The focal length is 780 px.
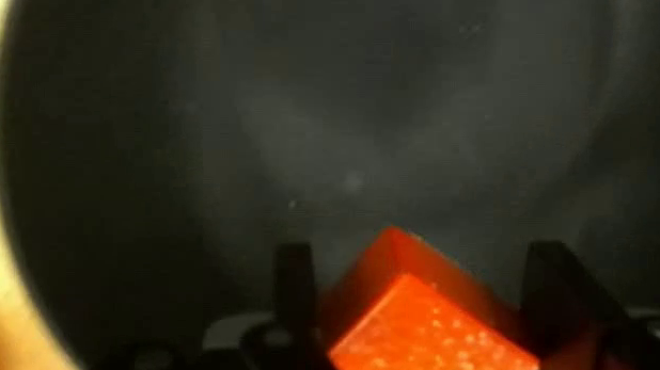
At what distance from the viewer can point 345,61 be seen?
186 millimetres

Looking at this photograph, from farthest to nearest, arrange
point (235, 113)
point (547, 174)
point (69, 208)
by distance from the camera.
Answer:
point (547, 174) → point (235, 113) → point (69, 208)

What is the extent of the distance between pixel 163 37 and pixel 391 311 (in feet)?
0.23

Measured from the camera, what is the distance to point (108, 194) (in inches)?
5.87

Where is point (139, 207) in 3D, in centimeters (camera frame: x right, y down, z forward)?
(-3.9, 0.5, 15.9)

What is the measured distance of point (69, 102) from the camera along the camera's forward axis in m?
0.14

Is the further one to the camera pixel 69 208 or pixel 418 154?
pixel 418 154

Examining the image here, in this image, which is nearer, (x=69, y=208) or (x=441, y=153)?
(x=69, y=208)

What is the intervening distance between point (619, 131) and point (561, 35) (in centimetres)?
2.7

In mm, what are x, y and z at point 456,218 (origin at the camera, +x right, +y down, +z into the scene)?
(33, 9, 204)

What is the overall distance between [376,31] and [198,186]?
5.4cm

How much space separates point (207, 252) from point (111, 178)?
0.04 m

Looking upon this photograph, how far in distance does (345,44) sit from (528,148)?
5.3 centimetres

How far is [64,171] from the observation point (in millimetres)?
136

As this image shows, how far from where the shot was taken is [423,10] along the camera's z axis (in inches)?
7.21

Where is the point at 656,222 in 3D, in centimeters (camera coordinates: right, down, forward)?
(7.7, 0.9, 18.7)

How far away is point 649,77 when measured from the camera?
0.18m

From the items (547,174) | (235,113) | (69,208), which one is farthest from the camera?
(547,174)

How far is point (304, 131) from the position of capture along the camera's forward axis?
7.45 inches

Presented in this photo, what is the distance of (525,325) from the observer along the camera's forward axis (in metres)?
0.16

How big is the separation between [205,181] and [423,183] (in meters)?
0.06

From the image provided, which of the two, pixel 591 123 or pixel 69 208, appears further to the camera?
pixel 591 123

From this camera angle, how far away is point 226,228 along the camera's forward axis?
0.18 m
